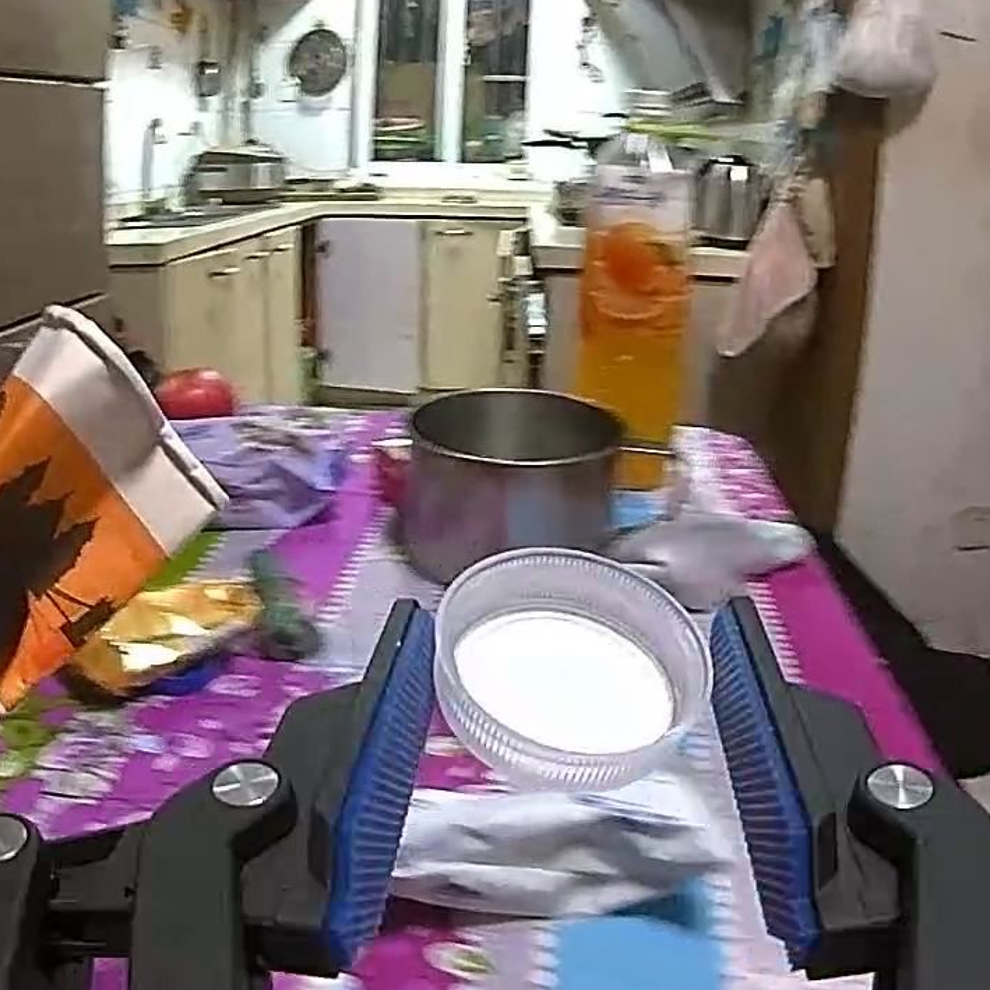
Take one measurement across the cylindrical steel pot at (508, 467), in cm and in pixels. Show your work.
Physical size ~ 12.3 cm
Edge pixels: (404, 485), (613, 485)
Size in the image = 613 - 404 = 209 px
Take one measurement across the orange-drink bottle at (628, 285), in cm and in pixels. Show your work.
Physical size ~ 8.0 cm
Edge pixels: (580, 282), (690, 291)
Size in the image = sqrt((690 - 580)**2 + (291 - 282)**2) = 110 px
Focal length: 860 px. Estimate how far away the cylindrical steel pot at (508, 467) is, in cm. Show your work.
Distance = focal length * physical size / size in the image = 860 * 12.3 / 209 = 50.6 cm
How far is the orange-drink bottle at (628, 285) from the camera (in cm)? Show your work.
Distance = focal length * physical size / size in the image = 860 * 8.0 / 110 = 62.5 cm
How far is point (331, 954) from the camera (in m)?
0.059
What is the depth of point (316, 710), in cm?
8.9
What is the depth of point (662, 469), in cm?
67.1
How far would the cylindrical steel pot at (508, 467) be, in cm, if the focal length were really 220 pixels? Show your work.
Distance = focal length * physical size / size in the image = 220 * 12.3 / 209 = 12.9 cm
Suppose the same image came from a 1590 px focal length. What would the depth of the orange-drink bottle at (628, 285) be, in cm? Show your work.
Distance = focal length * physical size / size in the image = 1590 * 8.0 / 110 = 115.6 cm
